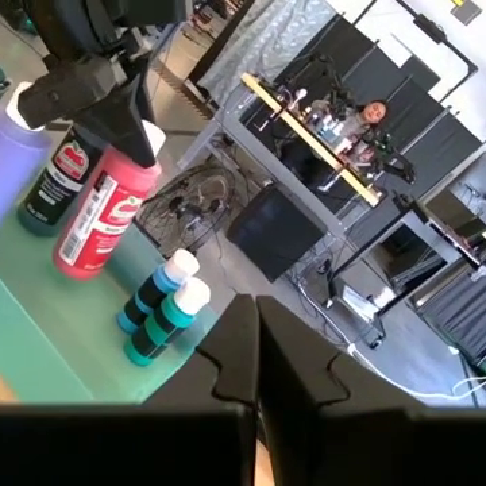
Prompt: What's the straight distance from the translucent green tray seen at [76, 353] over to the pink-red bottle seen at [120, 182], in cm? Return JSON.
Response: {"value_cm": 15.4}

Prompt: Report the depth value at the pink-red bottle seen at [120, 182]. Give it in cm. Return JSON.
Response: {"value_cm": 36.0}

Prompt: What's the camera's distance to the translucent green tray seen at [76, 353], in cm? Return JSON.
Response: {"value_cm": 38.3}

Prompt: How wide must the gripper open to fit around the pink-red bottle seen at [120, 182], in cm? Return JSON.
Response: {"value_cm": 4.6}

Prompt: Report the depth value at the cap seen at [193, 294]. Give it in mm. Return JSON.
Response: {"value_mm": 387}

